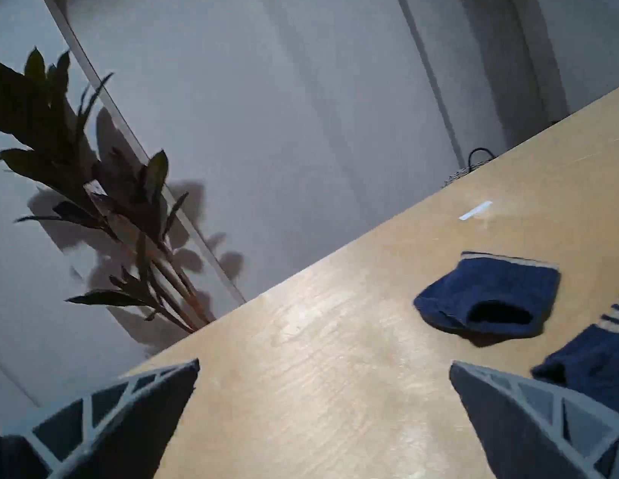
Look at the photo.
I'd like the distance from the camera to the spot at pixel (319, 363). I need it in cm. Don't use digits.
Thirty-three centimetres.

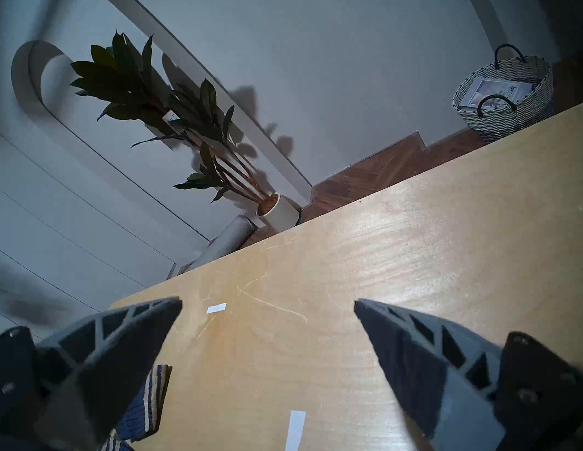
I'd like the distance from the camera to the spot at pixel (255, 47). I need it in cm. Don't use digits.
One hundred thirty-eight centimetres.

